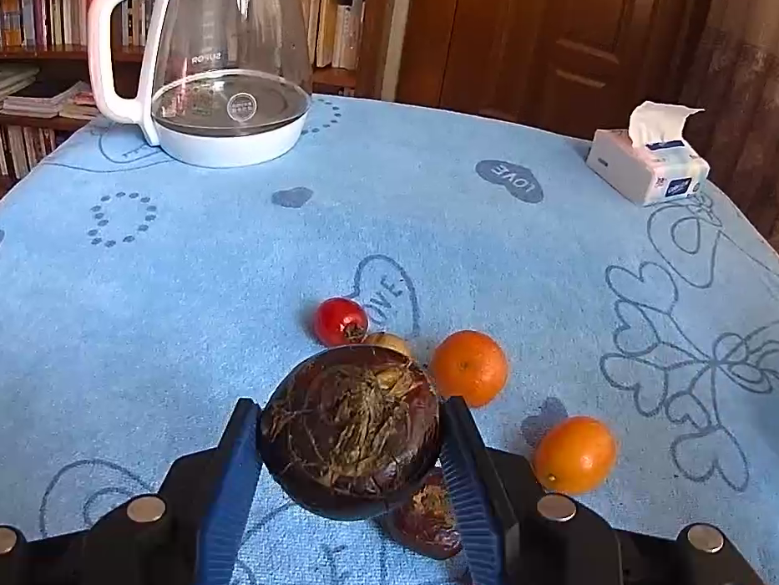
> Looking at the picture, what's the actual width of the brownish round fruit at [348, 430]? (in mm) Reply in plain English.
I'd put it at 43 mm.
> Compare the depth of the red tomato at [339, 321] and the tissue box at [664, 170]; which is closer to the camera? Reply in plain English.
That's the red tomato.
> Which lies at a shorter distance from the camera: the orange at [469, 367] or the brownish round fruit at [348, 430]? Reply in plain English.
The brownish round fruit.
